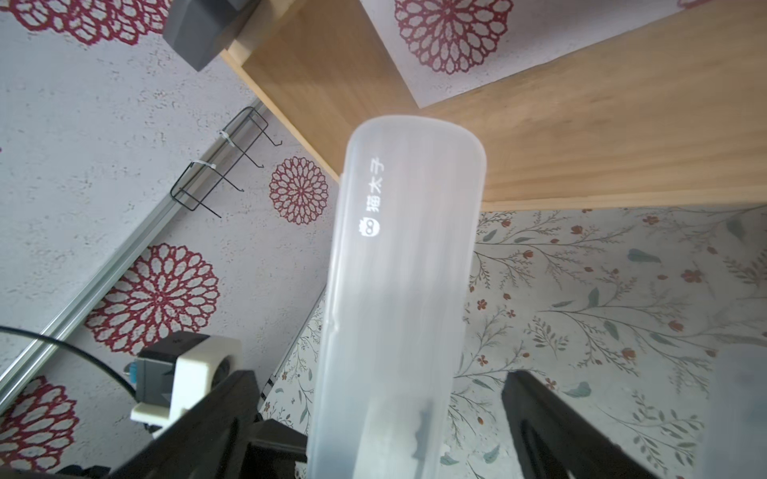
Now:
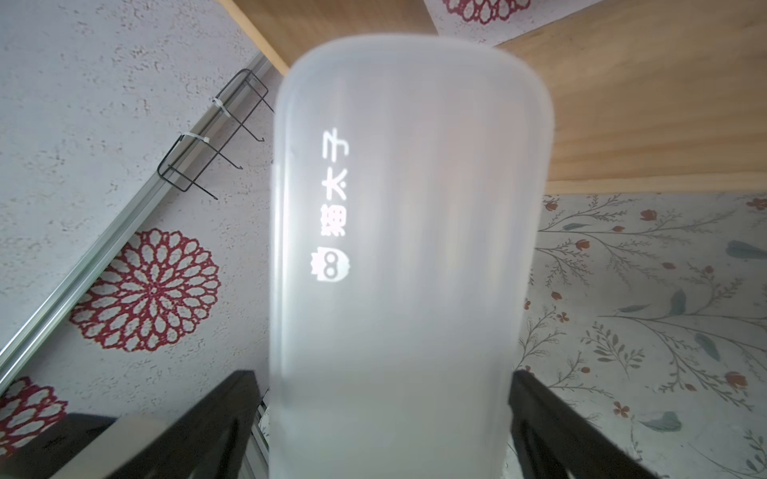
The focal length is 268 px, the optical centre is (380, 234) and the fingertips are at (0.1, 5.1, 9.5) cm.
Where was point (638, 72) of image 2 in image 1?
[534, 128]
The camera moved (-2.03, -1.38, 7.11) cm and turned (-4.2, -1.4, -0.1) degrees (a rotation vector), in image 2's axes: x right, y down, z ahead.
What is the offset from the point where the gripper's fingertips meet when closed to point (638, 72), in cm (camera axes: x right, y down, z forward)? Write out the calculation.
Match in image 1: (534, 128)
Lens distortion: small
With the camera's turn undone = (534, 128) rotated by (4.2, 1.4, 0.1) degrees = (548, 103)
Parallax in x = 548 − 638 = -90 px
Pixels from centre = 548 − 380 = 168 px
Depth = (focal length × move right − pixels from centre × move ahead) ÷ parallax = (268 × (-2.03) − 168 × 7.11) ÷ (-90) = (-544.04 − 1194.48) ÷ (-90) = -1738.52 ÷ (-90) = 19.3 cm
Right of the camera ≈ 18.7 cm
Down from the camera ≈ -10.9 cm
From the fingertips = (right, down, depth) − fingertips = (18.7, -10.9, 19.3) − (0.1, 5.1, 9.5) = (18.6, -16.0, 9.8) cm
Between the fingers? no
